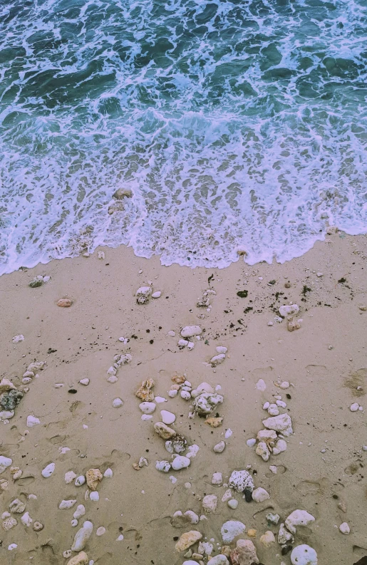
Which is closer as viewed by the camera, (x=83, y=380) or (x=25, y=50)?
(x=83, y=380)

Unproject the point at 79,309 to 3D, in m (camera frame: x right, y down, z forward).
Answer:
(-1.65, 0.43, 5.94)

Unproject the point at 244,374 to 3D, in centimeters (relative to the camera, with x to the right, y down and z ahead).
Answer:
(78, 118, 480)

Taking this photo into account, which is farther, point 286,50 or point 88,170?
point 286,50

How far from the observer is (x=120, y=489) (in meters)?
3.91

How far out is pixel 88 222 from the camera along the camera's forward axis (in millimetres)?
7359

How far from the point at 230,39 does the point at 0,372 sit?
1155cm

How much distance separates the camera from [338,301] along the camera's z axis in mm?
5543

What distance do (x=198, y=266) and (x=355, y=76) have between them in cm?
752

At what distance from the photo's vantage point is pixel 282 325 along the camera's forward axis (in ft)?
17.5

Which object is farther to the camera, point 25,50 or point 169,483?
point 25,50

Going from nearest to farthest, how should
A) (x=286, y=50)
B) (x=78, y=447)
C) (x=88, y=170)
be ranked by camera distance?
(x=78, y=447) < (x=88, y=170) < (x=286, y=50)

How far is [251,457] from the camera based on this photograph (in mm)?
4027

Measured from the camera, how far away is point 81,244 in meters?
7.00

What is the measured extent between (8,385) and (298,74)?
10198 millimetres

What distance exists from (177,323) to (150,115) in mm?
6242

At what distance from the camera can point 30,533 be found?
145 inches

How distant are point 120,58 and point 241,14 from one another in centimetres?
438

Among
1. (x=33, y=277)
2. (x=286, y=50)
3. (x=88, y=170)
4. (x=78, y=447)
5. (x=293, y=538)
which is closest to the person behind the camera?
(x=293, y=538)

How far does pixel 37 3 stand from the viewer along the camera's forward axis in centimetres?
1446

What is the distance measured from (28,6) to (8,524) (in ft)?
56.4

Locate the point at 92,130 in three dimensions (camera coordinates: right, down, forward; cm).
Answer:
(-226, -379, 938)

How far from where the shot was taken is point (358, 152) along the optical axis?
7.79 metres
